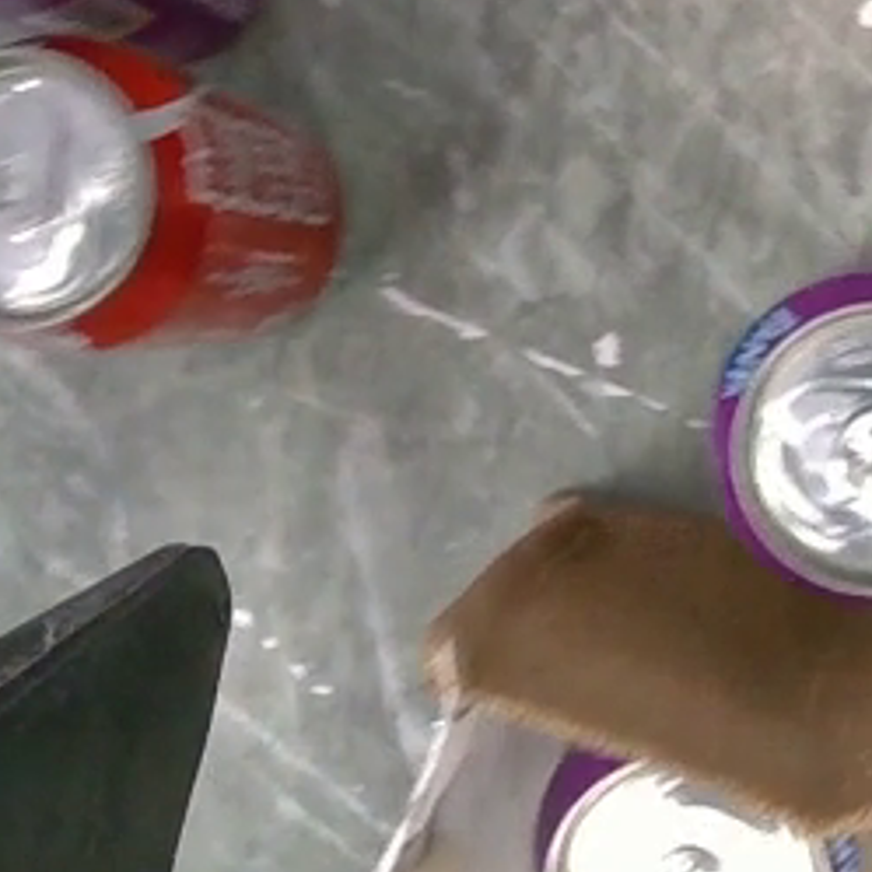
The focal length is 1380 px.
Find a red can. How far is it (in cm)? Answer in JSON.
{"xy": [96, 197], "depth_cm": 26.4}
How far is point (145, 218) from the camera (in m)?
0.265
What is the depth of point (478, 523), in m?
0.378
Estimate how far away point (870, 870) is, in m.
0.370
